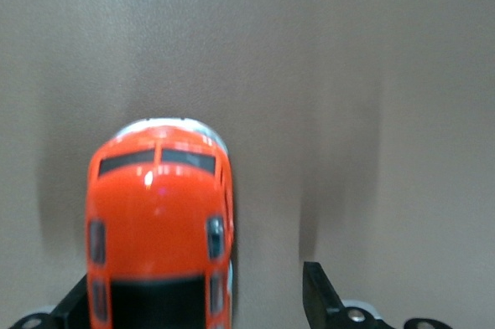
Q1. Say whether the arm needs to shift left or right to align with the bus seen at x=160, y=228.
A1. left

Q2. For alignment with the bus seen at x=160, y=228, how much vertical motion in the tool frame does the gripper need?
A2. up: 4.0 cm

